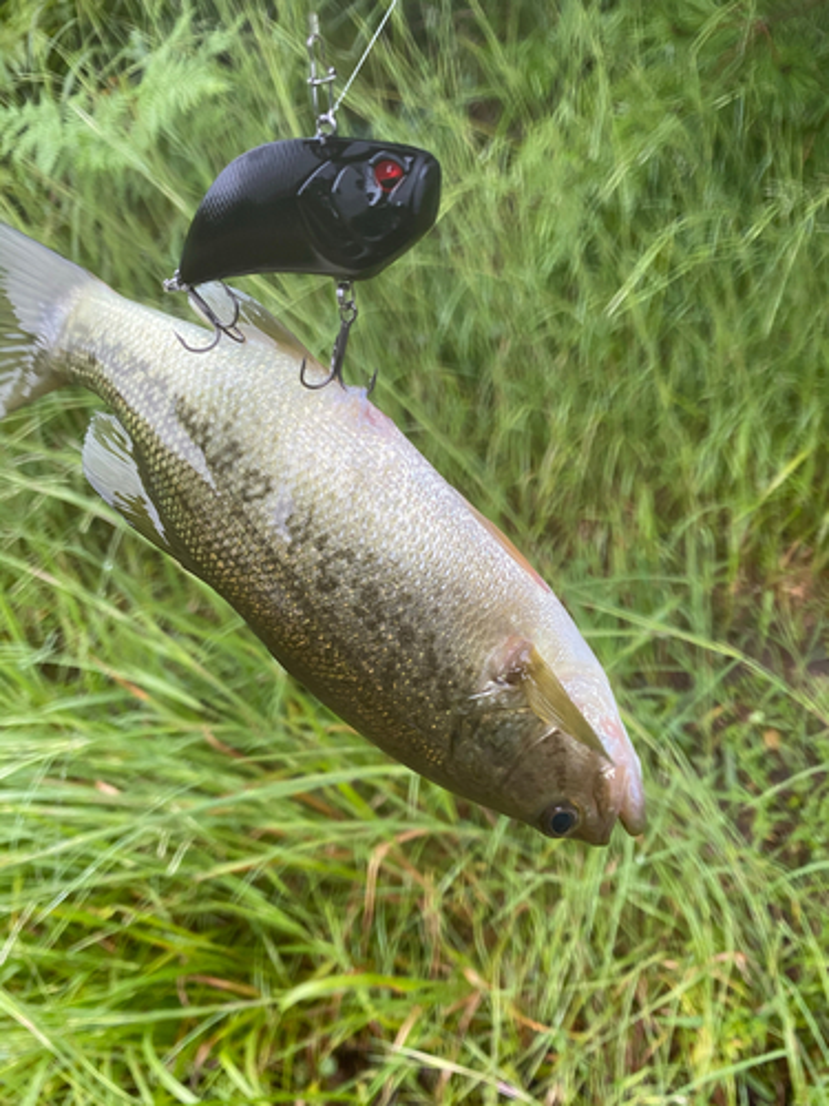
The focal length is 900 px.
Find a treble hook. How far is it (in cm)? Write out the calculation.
Location: (339, 343)
Edges: (326, 385), (350, 282)
Size in the image = √((350 - 326)² + (385 - 282)²) = 106 px
Real size ≈ 2.8 cm
Distance from the camera = focal length · real size / size in the image = 900 · 2.8 / 106 = 23.8 cm
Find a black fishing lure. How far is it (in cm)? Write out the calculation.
Location: (310, 213)
Edges: (182, 341), (412, 147)
Size in the image = √((412 - 182)² + (341 - 147)²) = 301 px
Real size ≈ 7.5 cm
Distance from the camera = focal length · real size / size in the image = 900 · 7.5 / 301 = 22.4 cm
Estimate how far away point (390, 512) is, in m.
0.28
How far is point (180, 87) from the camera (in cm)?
37.3
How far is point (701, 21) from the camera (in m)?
0.34
